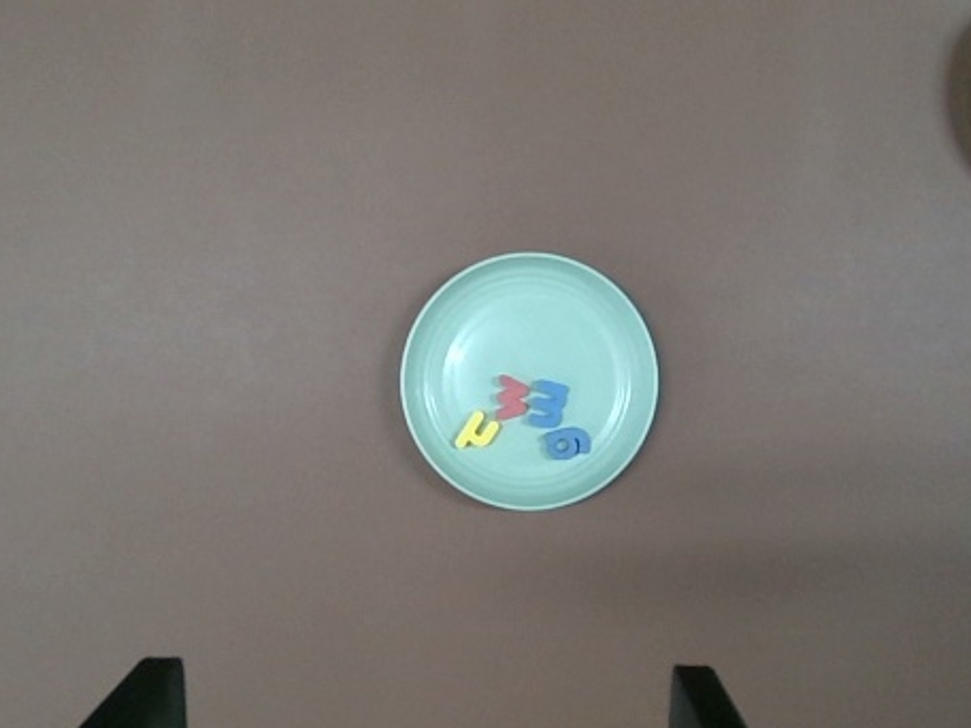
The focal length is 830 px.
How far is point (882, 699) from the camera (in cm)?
67.7
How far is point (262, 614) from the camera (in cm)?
66.7
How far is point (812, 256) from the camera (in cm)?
66.8
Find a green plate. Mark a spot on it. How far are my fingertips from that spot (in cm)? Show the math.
Where the fingertips would meet: at (429, 706), depth ≈ 16.4 cm
Green plate: at (533, 320), depth ≈ 66.0 cm
Ahead = object depth − fingertip depth = 66.0 − 16.4 = 49.6 cm
Right of the fingertips ≈ 5.2 cm
Down from the fingertips ≈ -12.1 cm
Straight-line distance = √(ahead² + right² + down²) = √(49.6² + 5.2² + (-12.1)²) = 51.3 cm
